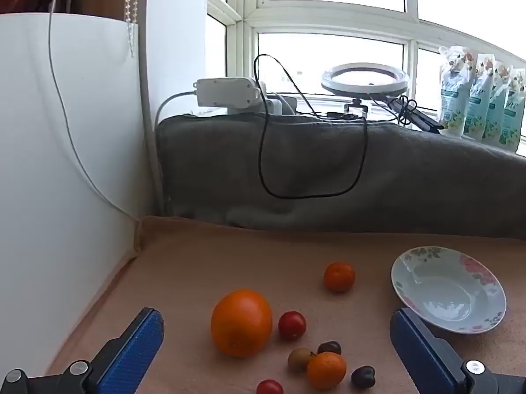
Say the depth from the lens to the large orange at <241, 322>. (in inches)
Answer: Looks like 9.6 inches.
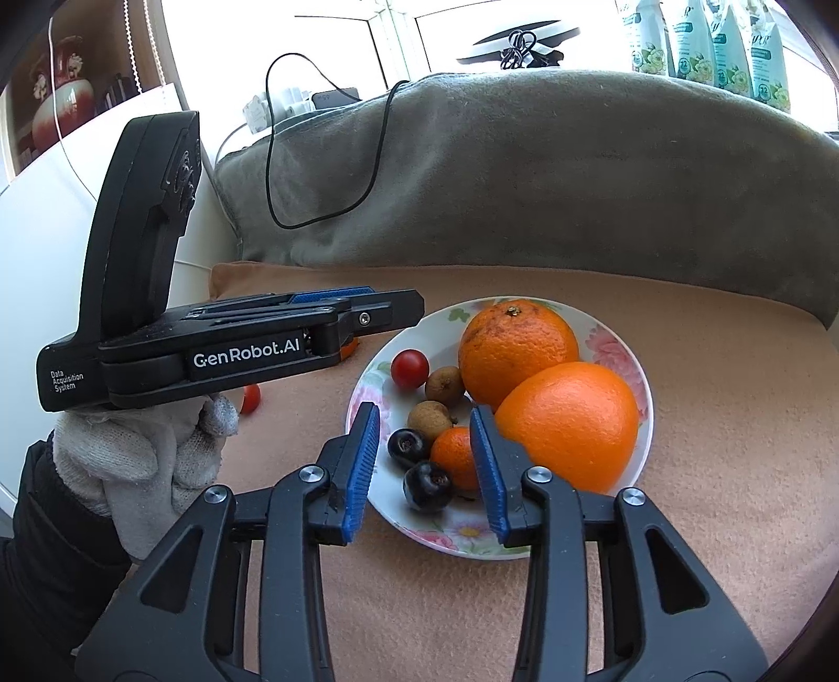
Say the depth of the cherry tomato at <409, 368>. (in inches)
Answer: Looks like 7.8 inches.
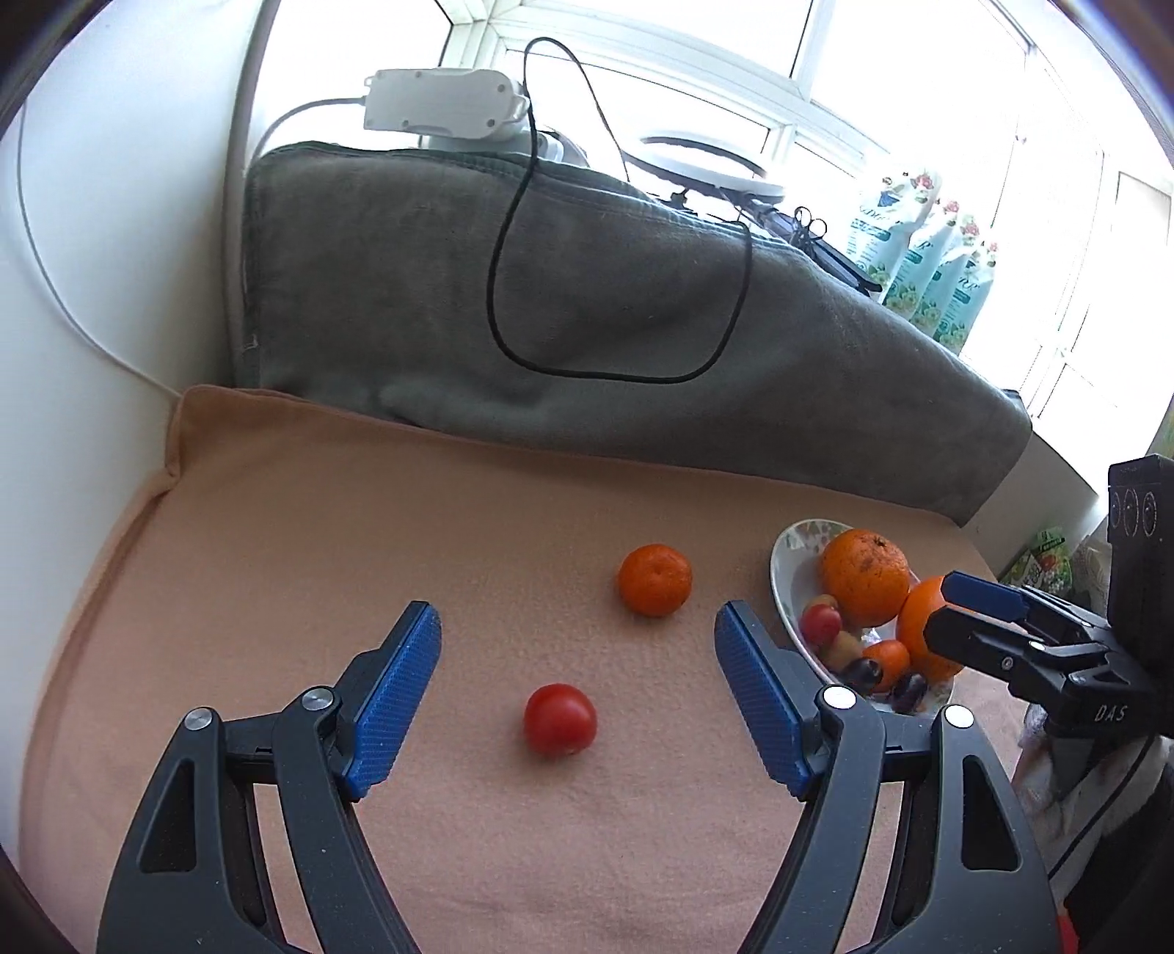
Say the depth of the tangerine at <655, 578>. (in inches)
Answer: Looks like 9.2 inches.
